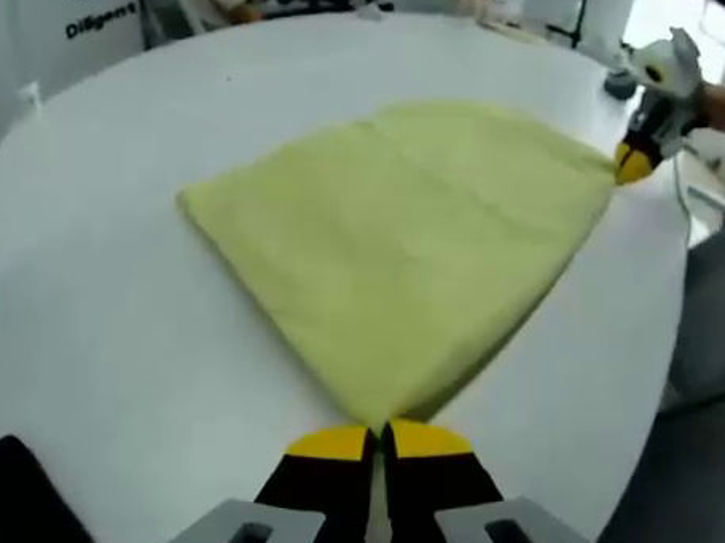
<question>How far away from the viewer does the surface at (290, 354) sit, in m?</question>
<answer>0.157 metres</answer>
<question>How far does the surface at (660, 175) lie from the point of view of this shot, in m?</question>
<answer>0.357 metres</answer>
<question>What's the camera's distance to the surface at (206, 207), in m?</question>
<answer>0.216 metres</answer>
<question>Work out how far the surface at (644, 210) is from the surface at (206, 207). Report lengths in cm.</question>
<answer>42.4 centimetres</answer>
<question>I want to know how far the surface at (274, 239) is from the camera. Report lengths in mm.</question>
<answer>194 millimetres</answer>
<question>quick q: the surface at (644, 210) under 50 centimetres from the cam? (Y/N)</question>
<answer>Y</answer>
